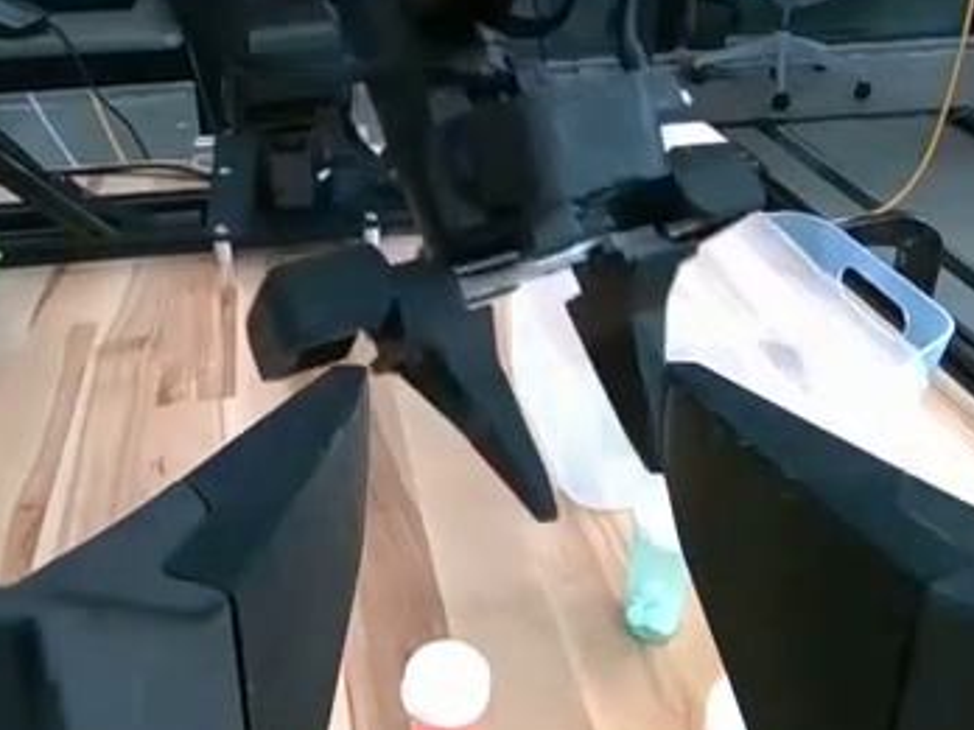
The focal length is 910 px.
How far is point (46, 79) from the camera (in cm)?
92.4
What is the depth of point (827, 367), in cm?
51.9
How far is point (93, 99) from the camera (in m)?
0.94
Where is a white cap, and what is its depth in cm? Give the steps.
Pixel: (443, 689)
Opposite edges: (401, 685), (491, 685)
Size in the image = 491 − 401 = 90 px
Actual size ≈ 2.6 cm
Distance = focal length × actual size ÷ size in the image = 910 × 2.6 ÷ 90 = 26.3 cm
